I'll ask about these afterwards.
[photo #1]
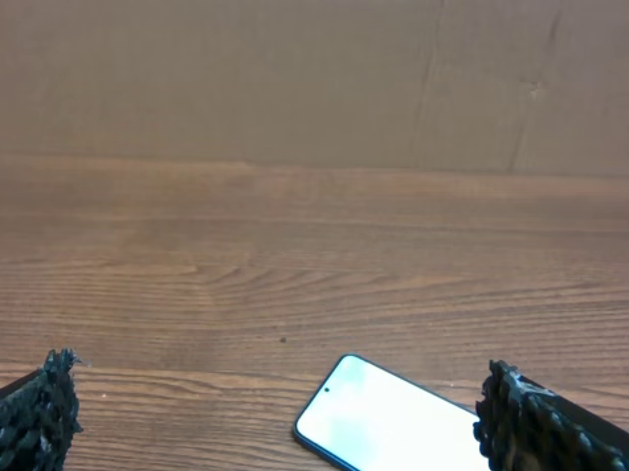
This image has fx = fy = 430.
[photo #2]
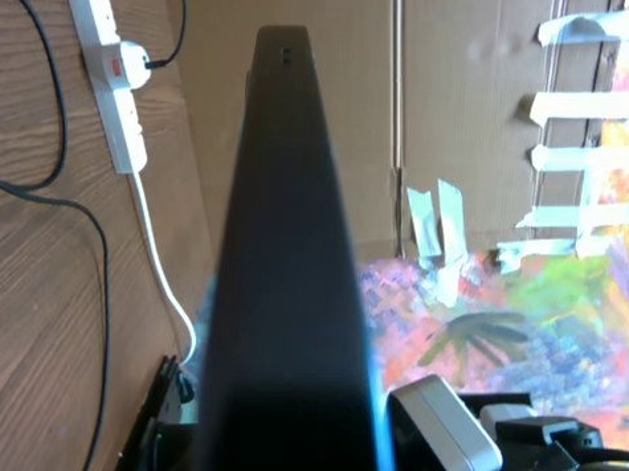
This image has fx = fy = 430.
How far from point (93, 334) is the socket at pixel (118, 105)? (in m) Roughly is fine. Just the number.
0.26

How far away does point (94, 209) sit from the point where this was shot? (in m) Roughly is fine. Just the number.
0.46

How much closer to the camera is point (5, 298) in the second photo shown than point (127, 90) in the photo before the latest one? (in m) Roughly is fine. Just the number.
0.24

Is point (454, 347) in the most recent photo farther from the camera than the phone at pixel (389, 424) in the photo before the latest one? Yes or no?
yes

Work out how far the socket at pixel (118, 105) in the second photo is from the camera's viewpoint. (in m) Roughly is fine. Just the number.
0.49

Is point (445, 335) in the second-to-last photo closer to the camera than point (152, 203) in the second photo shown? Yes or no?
yes

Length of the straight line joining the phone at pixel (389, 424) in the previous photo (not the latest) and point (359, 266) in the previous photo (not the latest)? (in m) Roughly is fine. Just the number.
0.17

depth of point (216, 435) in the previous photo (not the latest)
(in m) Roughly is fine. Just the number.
0.25

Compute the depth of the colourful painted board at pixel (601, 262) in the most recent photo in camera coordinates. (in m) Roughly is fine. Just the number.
1.09

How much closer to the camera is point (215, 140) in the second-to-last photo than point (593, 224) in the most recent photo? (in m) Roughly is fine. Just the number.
0.46

